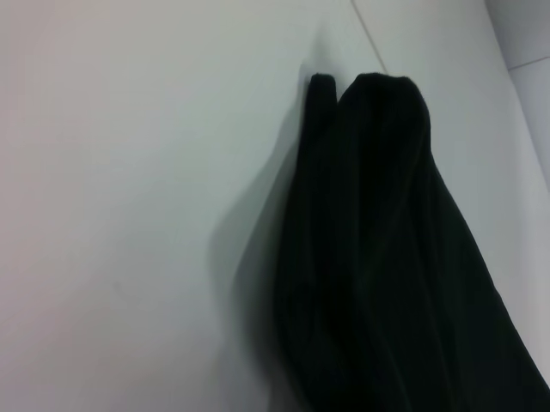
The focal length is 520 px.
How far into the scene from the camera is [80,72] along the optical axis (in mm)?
144

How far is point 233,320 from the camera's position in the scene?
0.175 metres

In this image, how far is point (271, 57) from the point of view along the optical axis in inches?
9.37

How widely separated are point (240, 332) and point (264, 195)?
0.057 meters

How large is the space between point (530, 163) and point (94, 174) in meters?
0.913

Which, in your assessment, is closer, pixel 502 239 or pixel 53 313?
pixel 53 313

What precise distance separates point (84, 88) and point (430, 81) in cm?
37.7

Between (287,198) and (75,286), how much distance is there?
0.111m

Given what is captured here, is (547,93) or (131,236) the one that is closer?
(131,236)

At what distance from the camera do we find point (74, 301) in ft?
0.417

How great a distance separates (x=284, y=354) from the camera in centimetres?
19.1

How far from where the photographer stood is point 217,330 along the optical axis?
16.8 cm

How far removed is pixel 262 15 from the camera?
9.37 inches

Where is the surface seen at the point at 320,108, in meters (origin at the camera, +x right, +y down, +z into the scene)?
(0.025, -0.049, 0.252)

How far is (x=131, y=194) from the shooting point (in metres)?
0.150

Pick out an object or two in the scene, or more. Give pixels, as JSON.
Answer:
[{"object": "shirt", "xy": [377, 258]}]

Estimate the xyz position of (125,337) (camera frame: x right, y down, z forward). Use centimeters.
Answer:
(-3.7, 3.4, 13.7)

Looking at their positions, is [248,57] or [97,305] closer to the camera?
[97,305]
